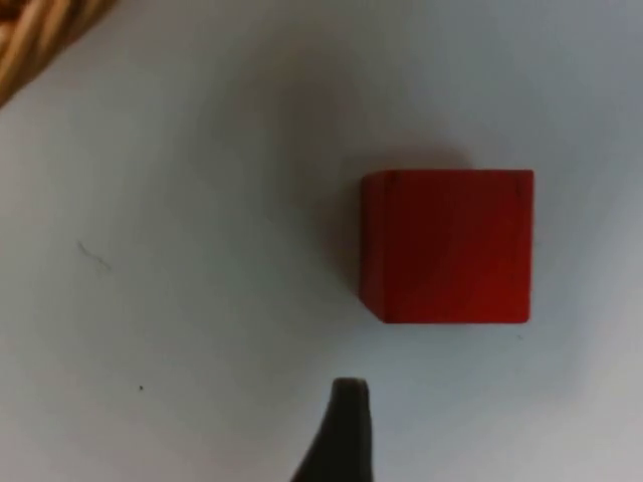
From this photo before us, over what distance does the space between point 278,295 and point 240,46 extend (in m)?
0.095

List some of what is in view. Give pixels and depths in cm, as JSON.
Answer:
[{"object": "cube", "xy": [447, 247], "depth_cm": 18.9}]

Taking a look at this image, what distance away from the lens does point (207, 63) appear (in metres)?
0.229

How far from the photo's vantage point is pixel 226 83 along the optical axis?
0.230 m

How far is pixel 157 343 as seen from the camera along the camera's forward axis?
0.233 meters

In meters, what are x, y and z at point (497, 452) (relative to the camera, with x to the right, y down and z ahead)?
(0.071, 0.077, 0.246)

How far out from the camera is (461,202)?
18.9 centimetres

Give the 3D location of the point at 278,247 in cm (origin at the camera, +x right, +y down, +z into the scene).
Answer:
(-1.6, -0.4, 23.5)

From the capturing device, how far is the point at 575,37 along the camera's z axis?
24.0cm

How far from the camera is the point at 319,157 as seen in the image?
0.234 metres

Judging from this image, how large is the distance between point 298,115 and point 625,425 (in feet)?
0.589

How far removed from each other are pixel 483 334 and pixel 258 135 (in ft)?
0.385

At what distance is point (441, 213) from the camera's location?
7.43 inches

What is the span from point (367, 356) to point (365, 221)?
0.055 m

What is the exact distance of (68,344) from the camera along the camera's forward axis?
0.231 metres
